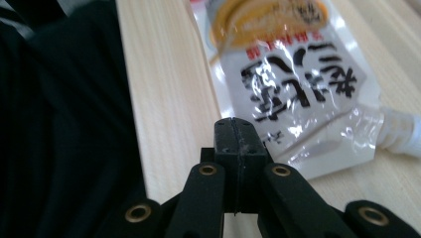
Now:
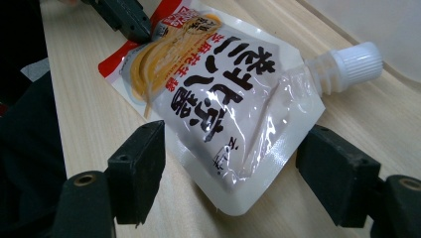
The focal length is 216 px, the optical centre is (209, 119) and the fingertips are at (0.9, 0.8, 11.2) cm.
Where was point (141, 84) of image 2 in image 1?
[222, 32]
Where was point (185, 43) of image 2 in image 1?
[285, 20]
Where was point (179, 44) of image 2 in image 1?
[279, 16]
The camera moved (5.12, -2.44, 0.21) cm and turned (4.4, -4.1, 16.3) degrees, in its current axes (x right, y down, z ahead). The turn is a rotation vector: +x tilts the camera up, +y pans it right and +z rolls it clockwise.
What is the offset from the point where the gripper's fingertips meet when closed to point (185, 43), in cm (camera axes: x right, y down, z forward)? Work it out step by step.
In image 1: (285, 20)
Lens distortion: small
Corrected for the turn = (285, 20) rotated by (-4.4, 4.1, -16.3) degrees = (271, 18)
Disparity in x = 271 − 185 = 86 px
Pixels from centre = 271 − 209 = 62 px
Depth = (focal length × move right − pixels from centre × move ahead) ÷ disparity = (216 × 5.12 − 62 × 0.21) ÷ 86 = (1105.92 − 13.02) ÷ 86 = 1092.9 ÷ 86 = 12.7 cm
Right of the camera = (x − centre x) × depth ÷ focal length = (185 − 209) × 12.7 ÷ 216 = -1.4 cm
Down from the camera = (y − centre y) × depth ÷ focal length = (43 − 119) × 12.7 ÷ 216 = -4.5 cm
From the fingertips = (right, down, depth) − fingertips = (-1.4, -4.5, 12.7) − (0.9, 0.8, 11.2) = (-2.3, -5.3, 1.5) cm
Between the fingers? no
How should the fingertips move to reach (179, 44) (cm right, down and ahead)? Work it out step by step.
In image 1: (279, 16)
Lens distortion: small
Corrected for the turn = (279, 16) rotated by (-4.4, 4.1, -16.3) degrees = (264, 16)
Disparity in x = 264 − 179 = 85 px
Pixels from centre = 264 − 209 = 55 px
Depth = (focal length × move right − pixels from centre × move ahead) ÷ disparity = (216 × 5.12 − 55 × 0.21) ÷ 85 = (1105.92 − 11.55) ÷ 85 = 1094.37 ÷ 85 = 12.9 cm
Right of the camera = (x − centre x) × depth ÷ focal length = (179 − 209) × 12.9 ÷ 216 = -1.8 cm
Down from the camera = (y − centre y) × depth ÷ focal length = (44 − 119) × 12.9 ÷ 216 = -4.5 cm
From the fingertips = (right, down, depth) − fingertips = (-1.8, -4.5, 12.9) − (0.9, 0.8, 11.2) = (-2.7, -5.3, 1.7) cm
Between the fingers? no
